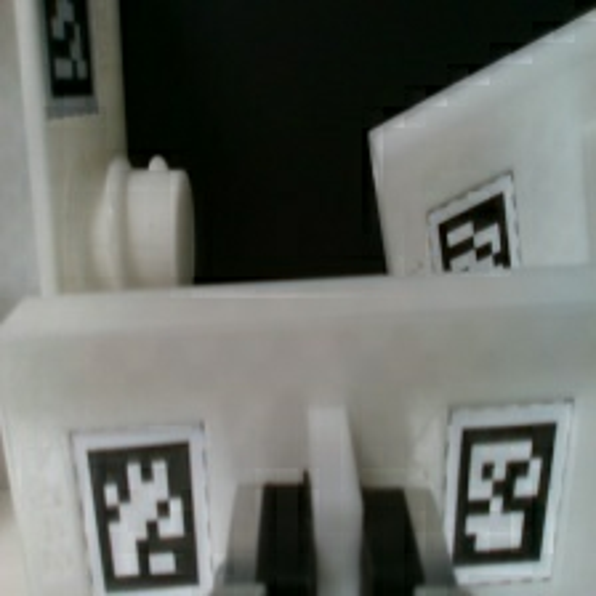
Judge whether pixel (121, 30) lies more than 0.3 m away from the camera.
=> No.
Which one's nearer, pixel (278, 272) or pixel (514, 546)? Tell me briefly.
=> That's pixel (514, 546).
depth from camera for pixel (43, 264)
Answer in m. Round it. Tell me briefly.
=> Estimated at 0.10 m.
